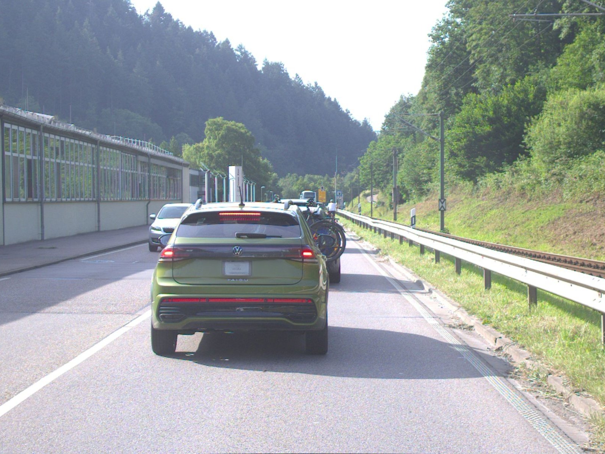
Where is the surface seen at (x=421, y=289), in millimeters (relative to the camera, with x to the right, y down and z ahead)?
(2154, 1134, 23484)

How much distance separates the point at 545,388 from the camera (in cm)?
1105

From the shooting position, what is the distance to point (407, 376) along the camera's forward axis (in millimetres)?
11458

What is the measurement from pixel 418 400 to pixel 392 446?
1906mm

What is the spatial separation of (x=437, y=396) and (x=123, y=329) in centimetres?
608

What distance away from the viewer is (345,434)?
8.66m

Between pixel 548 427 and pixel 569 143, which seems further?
pixel 569 143

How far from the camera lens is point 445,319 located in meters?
17.5

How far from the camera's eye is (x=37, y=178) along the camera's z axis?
42.6 meters

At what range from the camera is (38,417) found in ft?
30.2

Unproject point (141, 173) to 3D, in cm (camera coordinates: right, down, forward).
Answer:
(-837, -278, 6731)

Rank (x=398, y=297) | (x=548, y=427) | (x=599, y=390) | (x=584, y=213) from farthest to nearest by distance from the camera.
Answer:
(x=584, y=213) > (x=398, y=297) > (x=599, y=390) > (x=548, y=427)

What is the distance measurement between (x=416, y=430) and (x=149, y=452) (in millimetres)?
1916

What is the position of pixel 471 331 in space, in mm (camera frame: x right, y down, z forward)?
(2071, 1273, 15872)

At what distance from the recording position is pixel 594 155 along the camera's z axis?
7271cm

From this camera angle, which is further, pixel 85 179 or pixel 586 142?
pixel 586 142

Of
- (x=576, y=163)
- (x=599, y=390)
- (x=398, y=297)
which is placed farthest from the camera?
(x=576, y=163)

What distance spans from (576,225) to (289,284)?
4799 centimetres

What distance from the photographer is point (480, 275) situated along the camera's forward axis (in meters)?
23.6

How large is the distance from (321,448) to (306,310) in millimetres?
3444

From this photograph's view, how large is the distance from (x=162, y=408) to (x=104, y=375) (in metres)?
1.98

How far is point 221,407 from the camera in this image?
967 cm
